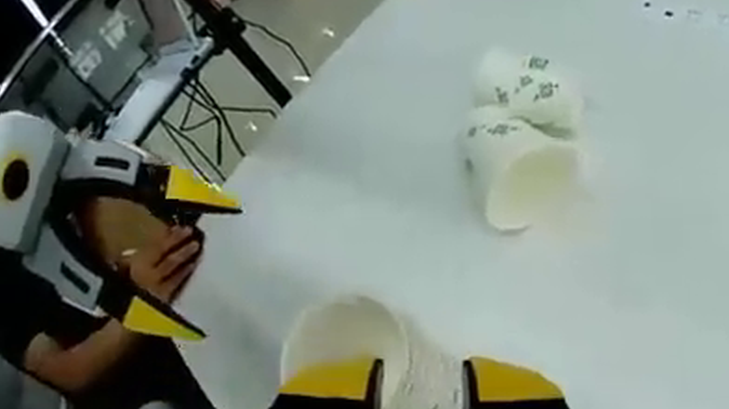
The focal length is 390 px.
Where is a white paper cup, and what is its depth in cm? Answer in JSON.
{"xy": [521, 168], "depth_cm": 26.7}
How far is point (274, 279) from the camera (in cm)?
37.3
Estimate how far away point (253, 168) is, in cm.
52.8
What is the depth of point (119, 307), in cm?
17.2
